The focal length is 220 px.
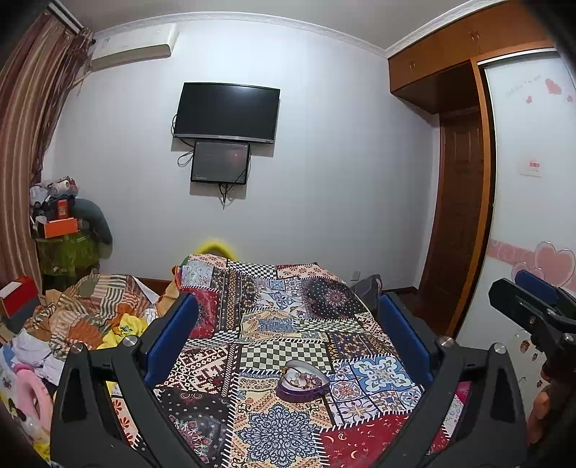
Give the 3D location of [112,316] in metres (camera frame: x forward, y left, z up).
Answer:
(0.685, 0.772, -0.368)

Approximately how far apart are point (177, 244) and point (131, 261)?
0.45 meters

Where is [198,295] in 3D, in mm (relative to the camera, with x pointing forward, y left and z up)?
(728, 327, -229)

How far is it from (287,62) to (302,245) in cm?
152.8

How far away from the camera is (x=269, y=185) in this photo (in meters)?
1.60

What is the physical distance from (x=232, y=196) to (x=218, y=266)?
30.20 inches

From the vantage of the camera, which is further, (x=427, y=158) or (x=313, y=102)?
(x=427, y=158)

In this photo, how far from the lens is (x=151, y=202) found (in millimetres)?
1409

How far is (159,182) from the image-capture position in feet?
4.58

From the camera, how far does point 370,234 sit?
189.1 cm

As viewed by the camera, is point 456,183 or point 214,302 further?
point 456,183

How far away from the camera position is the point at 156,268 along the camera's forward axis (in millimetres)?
1513

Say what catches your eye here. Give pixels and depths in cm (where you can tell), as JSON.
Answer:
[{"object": "wardrobe", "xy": [516, 138]}, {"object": "television", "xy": [226, 112], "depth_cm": 134.9}, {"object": "smaller screen", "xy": [220, 162], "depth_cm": 141.5}, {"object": "heart-shaped box", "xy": [302, 382], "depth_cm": 35.5}]

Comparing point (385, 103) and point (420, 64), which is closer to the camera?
point (420, 64)

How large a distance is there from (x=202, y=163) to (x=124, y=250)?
0.95 m

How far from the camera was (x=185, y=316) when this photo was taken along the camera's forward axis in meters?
0.10

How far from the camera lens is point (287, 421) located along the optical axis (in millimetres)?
265

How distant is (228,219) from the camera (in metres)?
1.58
